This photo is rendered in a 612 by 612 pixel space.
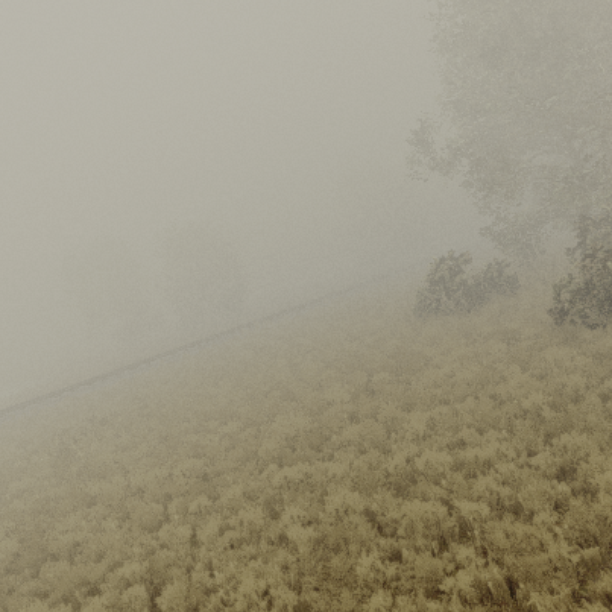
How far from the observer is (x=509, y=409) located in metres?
11.3

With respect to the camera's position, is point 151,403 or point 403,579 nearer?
point 403,579

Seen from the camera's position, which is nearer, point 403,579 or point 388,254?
point 403,579

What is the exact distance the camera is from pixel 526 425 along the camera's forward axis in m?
10.1

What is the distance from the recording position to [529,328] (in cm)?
1747

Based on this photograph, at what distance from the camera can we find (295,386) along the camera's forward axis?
18.4 meters

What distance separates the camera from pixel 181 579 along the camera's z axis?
814cm

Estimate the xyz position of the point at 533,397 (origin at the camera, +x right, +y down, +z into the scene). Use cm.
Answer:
(482, 192, 1116)

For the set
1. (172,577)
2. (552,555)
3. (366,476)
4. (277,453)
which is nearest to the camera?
(552,555)

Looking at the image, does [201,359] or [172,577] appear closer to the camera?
[172,577]

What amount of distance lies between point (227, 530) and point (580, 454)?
20.9ft

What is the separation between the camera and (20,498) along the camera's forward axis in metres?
14.0

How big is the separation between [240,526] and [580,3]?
2840 cm

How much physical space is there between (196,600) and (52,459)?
12119 mm

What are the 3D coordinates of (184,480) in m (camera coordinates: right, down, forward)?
(-3.07, 4.30, 12.12)

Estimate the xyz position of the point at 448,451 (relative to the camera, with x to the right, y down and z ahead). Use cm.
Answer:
(288, 299, 1065)

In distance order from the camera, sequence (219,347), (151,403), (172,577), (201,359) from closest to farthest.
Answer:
(172,577) → (151,403) → (201,359) → (219,347)

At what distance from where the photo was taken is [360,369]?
750 inches

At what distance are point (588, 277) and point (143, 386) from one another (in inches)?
859

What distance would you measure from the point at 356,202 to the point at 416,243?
1060 cm

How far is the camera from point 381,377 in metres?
16.3

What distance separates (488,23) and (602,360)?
20842 mm

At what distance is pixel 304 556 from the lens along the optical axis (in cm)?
792
